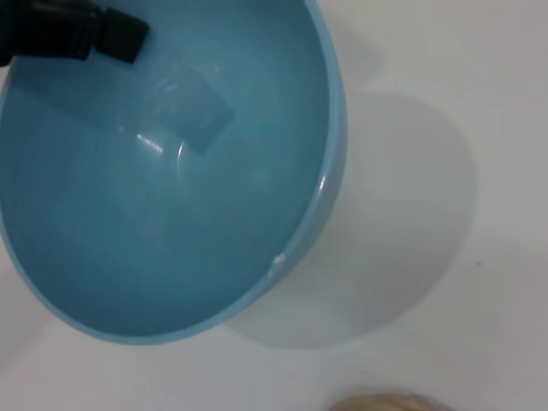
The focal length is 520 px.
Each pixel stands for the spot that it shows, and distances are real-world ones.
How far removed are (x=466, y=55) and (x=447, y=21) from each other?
33 millimetres

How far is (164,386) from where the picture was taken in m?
0.259

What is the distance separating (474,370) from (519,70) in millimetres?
168

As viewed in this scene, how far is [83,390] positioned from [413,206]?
0.196 m

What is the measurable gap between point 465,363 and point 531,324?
32 mm

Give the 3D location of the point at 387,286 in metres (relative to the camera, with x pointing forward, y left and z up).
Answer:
(0.247, -0.051, -0.038)

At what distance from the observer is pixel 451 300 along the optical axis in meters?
0.233

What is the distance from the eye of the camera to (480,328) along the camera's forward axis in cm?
22.3

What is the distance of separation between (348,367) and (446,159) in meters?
0.119

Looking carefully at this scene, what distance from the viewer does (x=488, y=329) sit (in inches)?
8.73

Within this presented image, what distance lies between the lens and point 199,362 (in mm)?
259

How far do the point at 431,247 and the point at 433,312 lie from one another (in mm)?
33

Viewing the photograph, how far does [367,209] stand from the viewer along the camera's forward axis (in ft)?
0.897

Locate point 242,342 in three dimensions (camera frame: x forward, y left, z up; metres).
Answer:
(0.257, 0.018, -0.067)

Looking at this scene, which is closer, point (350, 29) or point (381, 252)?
point (381, 252)

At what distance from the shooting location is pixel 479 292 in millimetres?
231

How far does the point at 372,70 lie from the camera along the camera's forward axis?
12.86 inches

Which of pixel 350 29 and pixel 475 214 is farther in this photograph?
pixel 350 29

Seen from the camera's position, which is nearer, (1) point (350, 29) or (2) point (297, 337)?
(2) point (297, 337)

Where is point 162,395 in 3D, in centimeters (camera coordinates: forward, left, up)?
(25.7, 5.8, -9.3)

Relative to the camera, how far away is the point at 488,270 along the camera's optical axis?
9.26 inches
